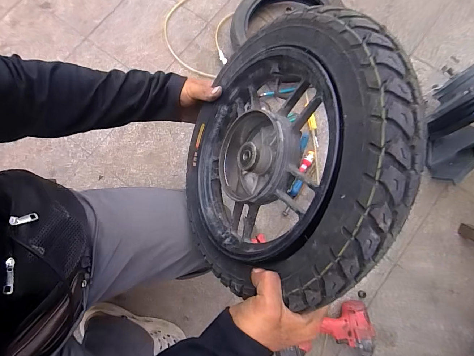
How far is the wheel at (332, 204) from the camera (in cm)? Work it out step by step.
Opposite edges: (304, 8), (304, 312)
Physical size ≈ 41.0 cm
Apparent size = 312 − 8 = 304 px
Focal length ≈ 280 px
Distance from the camera = focal length × physical size / apparent size = 280 × 41.0 / 304 = 37.8 cm
